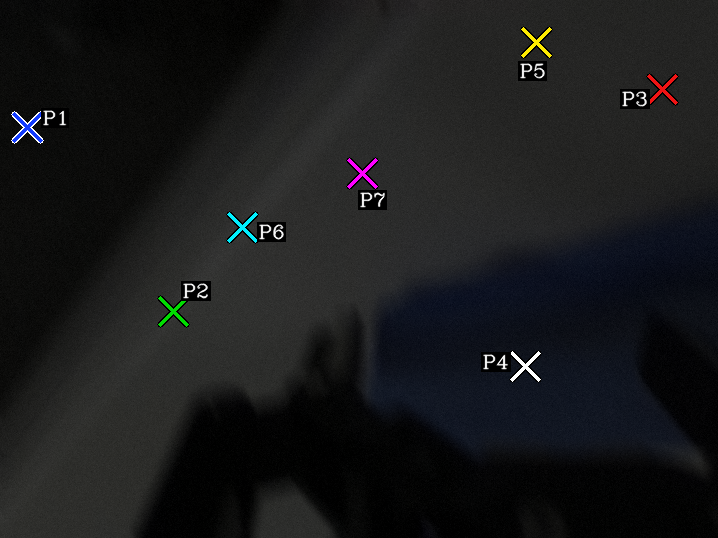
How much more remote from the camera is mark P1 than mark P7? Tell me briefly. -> It's 903 mm deeper.
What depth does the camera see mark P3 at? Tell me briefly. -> Roughly 150 mm.
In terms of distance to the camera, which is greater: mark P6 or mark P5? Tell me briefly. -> Mark P6 is farther.
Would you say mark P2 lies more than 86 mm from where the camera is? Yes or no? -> yes
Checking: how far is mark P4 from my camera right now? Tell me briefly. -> Mark P4 sits about 191 mm away.
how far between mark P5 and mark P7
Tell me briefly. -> Roughly 60 mm in a straight line.
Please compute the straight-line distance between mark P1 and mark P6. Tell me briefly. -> ~1087 mm
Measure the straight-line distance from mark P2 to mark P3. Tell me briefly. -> They're about 169 mm apart.
